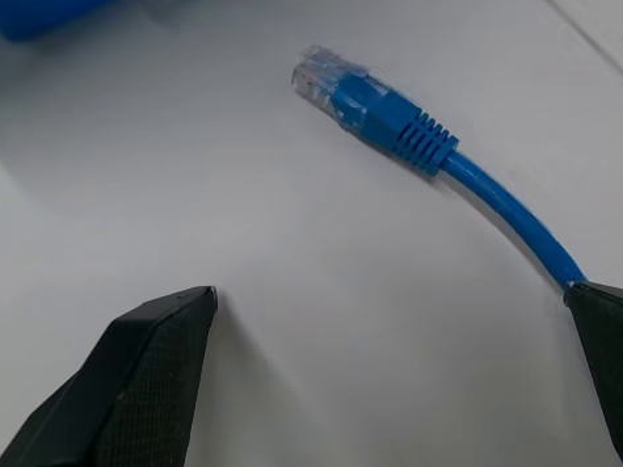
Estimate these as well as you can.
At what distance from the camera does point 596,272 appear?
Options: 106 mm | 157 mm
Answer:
106 mm
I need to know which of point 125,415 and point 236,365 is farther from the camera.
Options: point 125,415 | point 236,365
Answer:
point 236,365
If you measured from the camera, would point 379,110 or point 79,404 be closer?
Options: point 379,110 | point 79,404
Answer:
point 79,404
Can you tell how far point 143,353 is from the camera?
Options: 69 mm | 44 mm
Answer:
69 mm
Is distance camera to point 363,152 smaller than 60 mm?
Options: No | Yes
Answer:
No
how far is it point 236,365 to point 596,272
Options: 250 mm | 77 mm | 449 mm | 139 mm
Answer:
77 mm
